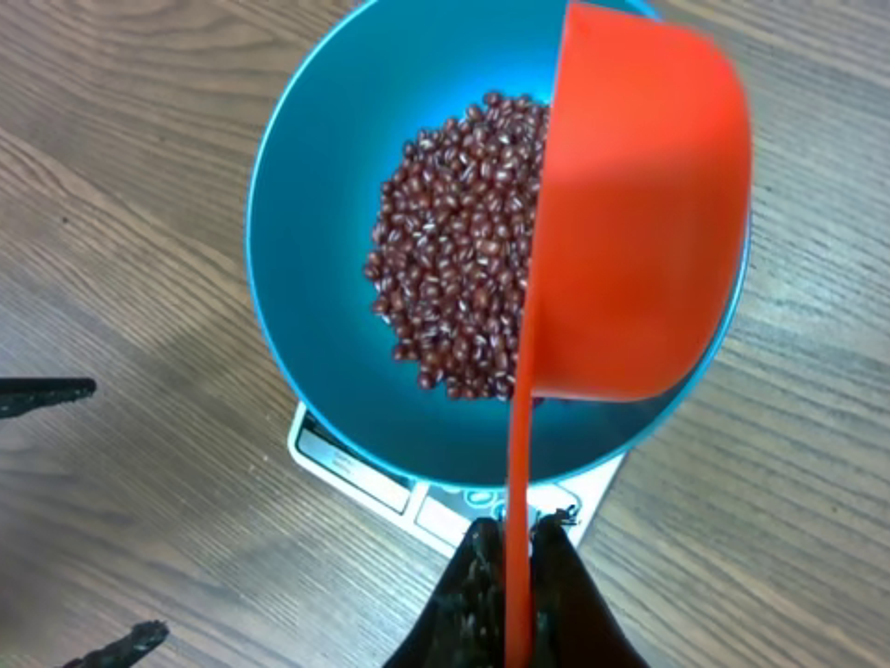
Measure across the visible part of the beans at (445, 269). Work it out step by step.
Actual size ≈ 11.3 cm
Endpoints: (431, 387), (466, 110)
Size in pixels = sqrt((466 - 431)^2 + (387 - 110)^2) = 279 px
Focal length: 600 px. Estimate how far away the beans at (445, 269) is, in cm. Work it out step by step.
Distance from the camera = focal length * actual size / size in pixels = 600 * 11.3 / 279 = 24.3 cm
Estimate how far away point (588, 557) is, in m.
0.284
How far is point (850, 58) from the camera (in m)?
0.253
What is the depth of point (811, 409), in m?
0.259
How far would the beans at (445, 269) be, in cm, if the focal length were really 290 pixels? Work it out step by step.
Distance from the camera = focal length * actual size / size in pixels = 290 * 11.3 / 279 = 11.7 cm
